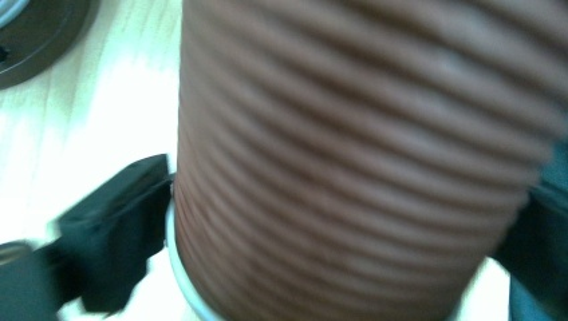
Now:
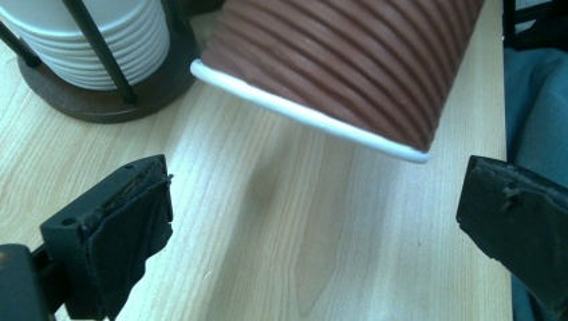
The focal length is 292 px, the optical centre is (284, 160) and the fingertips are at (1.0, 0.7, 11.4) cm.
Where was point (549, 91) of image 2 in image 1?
out of view
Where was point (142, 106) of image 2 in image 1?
[22, 62]
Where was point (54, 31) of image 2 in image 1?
out of view
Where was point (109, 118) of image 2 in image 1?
out of view
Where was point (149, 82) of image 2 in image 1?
[20, 22]
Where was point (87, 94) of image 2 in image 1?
out of view
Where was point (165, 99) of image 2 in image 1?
[56, 46]
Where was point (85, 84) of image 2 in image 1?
out of view
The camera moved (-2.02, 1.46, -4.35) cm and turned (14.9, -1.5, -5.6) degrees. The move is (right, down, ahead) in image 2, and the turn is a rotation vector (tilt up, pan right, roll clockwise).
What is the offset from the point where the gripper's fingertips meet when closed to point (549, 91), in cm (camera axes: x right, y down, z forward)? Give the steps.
Same point in image 1: out of view, so can't triangulate
Estimated depth ≈ 22.6 cm
Right of the camera ≈ 20.8 cm
Down from the camera ≈ -5.4 cm
From the fingertips = (right, down, depth) - fingertips = (20.8, -5.4, 22.6) - (1.0, 0.7, 11.4) = (19.8, -6.1, 11.2) cm
If I closed now, would that point be between the fingertips? no
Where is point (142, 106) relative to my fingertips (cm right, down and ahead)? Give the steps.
Same point in image 1: (22, 62)
Lens distortion: small
With the camera's turn undone = (22, 62) rotated by (-14.9, 1.5, 5.6) degrees = (57, 120)
Parallax in x = 57 - 142 = -85 px
Pixels from centre = 57 - 284 = -227 px
Depth = (focal length · move right - pixels from centre · move ahead) / parallax = (292 · (-2.02) - (-227) · (-4.35)) / (-85) = (-589.84 - 987.45) / (-85) = -1577.29 / (-85) = 18.6 cm
Right of the camera = (x - centre x) · depth / focal length = (142 - 284) · 18.6 / 292 = -9.0 cm
Down from the camera = (y - centre y) · depth / focal length = (106 - 160) · 18.6 / 292 = -3.4 cm
From the fingertips = (right, down, depth) - fingertips = (-9.0, -3.4, 18.6) - (1.0, 0.7, 11.4) = (-10.0, -4.1, 7.2) cm
If I closed now, would that point be between the fingertips? no
